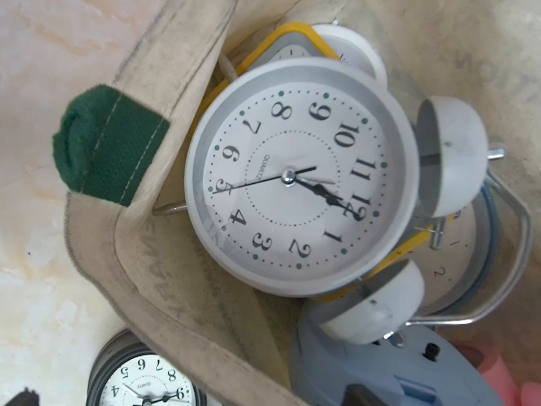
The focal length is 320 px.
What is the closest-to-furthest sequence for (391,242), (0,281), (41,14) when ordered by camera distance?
1. (391,242)
2. (0,281)
3. (41,14)

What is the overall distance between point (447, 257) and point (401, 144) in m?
0.154

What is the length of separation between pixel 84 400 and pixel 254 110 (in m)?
0.236

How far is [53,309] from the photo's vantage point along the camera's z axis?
218 mm

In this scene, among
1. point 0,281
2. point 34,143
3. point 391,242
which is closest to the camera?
point 391,242

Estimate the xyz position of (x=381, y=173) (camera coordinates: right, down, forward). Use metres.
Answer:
(0.048, -0.012, 0.165)

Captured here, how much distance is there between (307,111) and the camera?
0.170 metres

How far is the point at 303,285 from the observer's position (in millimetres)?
158

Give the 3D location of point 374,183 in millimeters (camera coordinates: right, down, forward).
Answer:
(45, -8, 165)

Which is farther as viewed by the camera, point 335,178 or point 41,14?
point 41,14

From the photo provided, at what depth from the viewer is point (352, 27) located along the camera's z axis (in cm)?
25.3

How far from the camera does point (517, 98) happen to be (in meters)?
0.226

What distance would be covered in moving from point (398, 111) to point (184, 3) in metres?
0.102

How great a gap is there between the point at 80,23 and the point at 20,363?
0.284m

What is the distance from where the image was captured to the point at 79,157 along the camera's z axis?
10.6 centimetres

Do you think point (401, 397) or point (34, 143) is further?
point (34, 143)

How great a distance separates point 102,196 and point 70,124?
0.027m

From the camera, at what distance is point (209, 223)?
0.542 ft

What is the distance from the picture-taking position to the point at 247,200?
0.169 m

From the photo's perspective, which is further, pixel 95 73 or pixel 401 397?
pixel 95 73

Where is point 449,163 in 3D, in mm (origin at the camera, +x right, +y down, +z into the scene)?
(70, -14, 156)

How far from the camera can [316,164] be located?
16.9cm

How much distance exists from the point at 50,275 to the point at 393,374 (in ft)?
0.788
